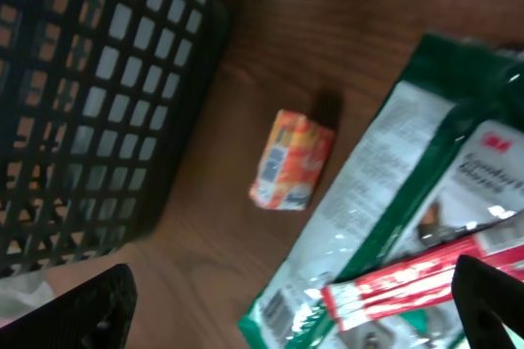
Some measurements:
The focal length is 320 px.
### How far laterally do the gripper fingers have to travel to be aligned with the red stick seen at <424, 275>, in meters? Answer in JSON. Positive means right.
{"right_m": 0.082}

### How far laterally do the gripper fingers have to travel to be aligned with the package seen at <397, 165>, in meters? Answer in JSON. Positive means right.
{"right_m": 0.076}

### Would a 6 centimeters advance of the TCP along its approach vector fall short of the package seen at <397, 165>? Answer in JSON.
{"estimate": true}

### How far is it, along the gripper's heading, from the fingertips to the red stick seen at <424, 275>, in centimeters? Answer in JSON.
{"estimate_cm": 7.5}

